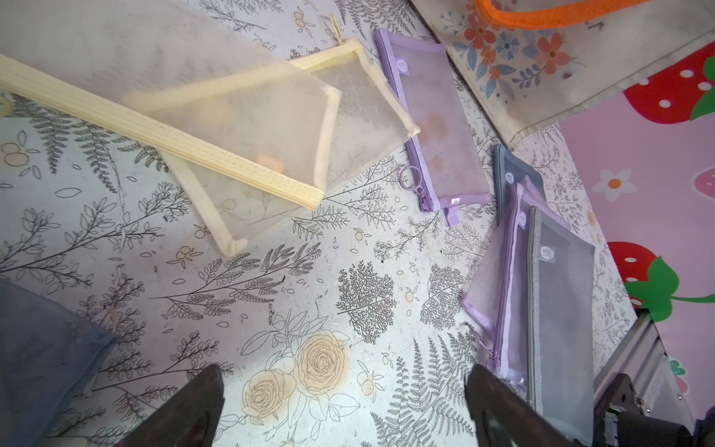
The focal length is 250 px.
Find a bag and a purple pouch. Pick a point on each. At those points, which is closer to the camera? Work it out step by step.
Bag: at (239, 211), depth ≈ 18.1 cm
Purple pouch: at (450, 179), depth ≈ 29.2 cm
Compare the depths: 18.1 < 29.2
Answer: bag
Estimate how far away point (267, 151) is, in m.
0.199
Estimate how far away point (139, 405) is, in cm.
13.4
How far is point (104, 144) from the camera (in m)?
0.155
